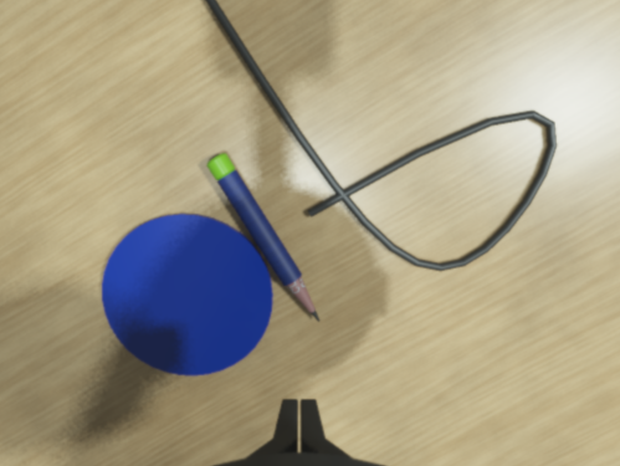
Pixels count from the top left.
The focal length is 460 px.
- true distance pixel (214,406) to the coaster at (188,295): 2.6 inches
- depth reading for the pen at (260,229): 8.6 inches
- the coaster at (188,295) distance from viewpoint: 9.1 inches
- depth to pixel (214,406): 9.7 inches
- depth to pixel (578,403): 10.0 inches
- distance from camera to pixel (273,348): 9.5 inches
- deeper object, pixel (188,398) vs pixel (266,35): pixel (188,398)
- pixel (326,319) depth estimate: 9.4 inches
